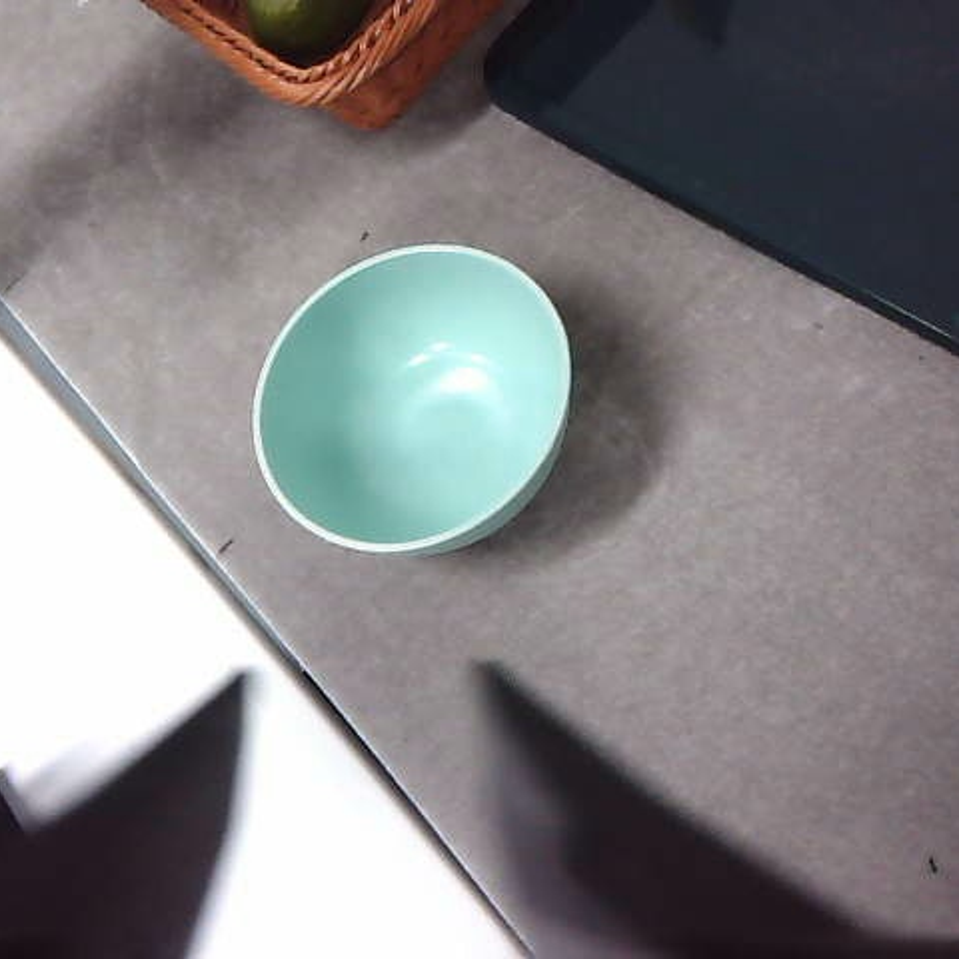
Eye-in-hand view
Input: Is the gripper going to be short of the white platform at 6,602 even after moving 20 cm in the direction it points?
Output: Yes.
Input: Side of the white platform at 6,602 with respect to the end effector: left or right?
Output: left
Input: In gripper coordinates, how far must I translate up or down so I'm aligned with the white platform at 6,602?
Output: Down: 13.8 cm.
